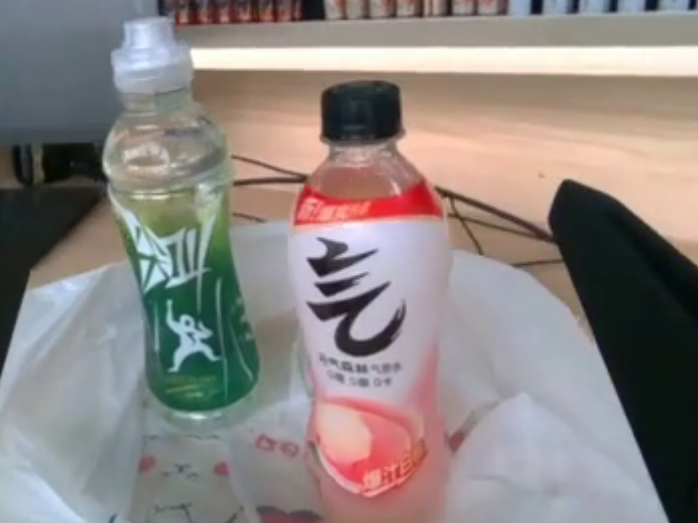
Query: Which way, rightward or leftward in the camera's view, must the green-labelled bottle seen at x=167, y=167 be slid to knock into the black cap seen at x=361, y=101?
[A] leftward
[B] rightward
Result: [B] rightward
Query: If I put my fingers on the right side of the green-labelled bottle seen at x=167, y=167, from the camera's view, are they between the green-labelled bottle seen at x=167, y=167 and the black cap seen at x=361, y=101?
[A] no
[B] yes
Result: [B] yes
